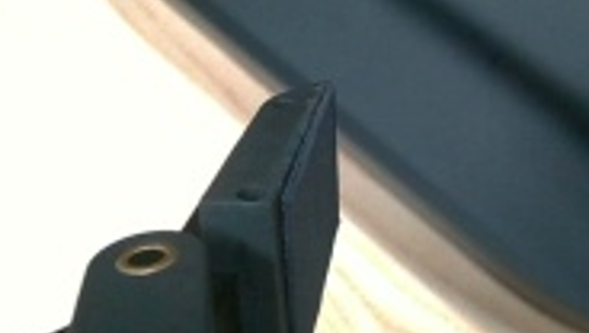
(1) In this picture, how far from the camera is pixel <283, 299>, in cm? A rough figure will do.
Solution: 8 centimeters
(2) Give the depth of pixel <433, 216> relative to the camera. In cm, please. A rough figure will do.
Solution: 19 centimeters
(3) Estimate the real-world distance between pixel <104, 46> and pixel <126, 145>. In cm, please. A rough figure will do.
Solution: 4 centimeters
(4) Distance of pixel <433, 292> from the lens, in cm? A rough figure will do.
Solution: 19 centimeters
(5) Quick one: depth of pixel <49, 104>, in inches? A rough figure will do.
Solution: 9 inches
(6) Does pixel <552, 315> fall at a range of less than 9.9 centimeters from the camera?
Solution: no
